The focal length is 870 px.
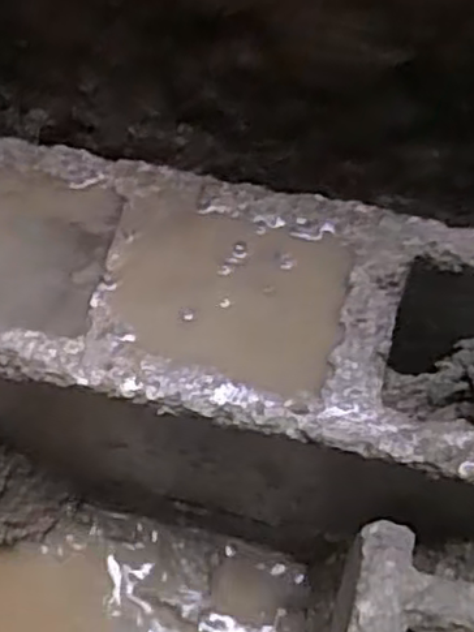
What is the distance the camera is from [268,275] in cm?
39.3

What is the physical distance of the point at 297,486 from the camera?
439 mm

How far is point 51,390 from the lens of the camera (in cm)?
39.1

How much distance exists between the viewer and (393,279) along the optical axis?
0.395 metres

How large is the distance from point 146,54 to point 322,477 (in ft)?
0.749

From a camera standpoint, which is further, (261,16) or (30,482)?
(30,482)

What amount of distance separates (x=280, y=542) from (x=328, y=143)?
0.847ft

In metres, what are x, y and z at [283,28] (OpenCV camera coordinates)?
(0.021, -0.133, 0.418)

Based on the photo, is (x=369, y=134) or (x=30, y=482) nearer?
(x=369, y=134)

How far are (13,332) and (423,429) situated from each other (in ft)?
0.605

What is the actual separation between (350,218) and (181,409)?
11.8cm

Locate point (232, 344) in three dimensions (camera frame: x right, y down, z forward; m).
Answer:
(-0.002, 0.013, 0.380)

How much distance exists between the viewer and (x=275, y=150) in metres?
0.478

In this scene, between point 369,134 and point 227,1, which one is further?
point 369,134

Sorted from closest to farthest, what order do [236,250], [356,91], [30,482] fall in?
1. [236,250]
2. [356,91]
3. [30,482]

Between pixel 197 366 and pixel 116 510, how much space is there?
0.260 metres

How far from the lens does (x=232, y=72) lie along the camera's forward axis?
1.452ft

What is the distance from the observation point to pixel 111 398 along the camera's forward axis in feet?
1.247

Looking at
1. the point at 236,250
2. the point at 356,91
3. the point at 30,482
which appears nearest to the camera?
the point at 236,250

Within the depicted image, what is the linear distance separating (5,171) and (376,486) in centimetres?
23.4

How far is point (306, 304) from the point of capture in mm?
387

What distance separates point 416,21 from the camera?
398mm

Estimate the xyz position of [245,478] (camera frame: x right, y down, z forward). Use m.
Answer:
(0.004, 0.086, 0.451)
